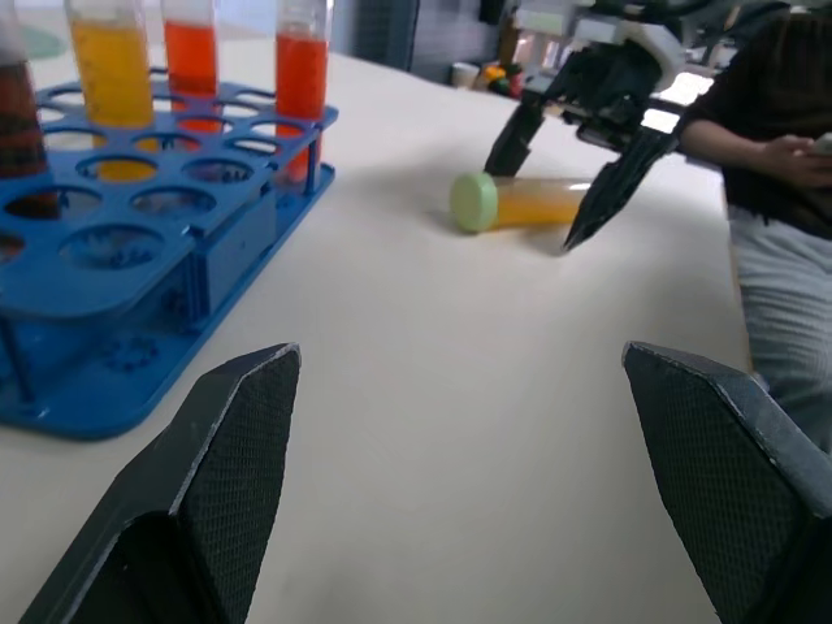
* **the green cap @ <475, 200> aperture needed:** 30 mm
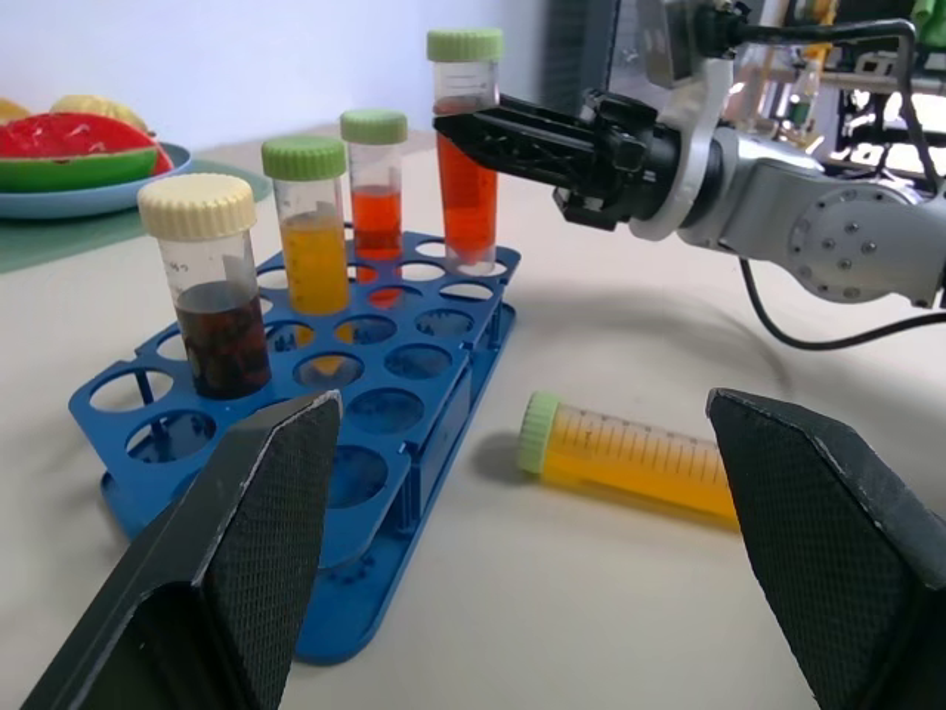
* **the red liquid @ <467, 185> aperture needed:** 29 mm
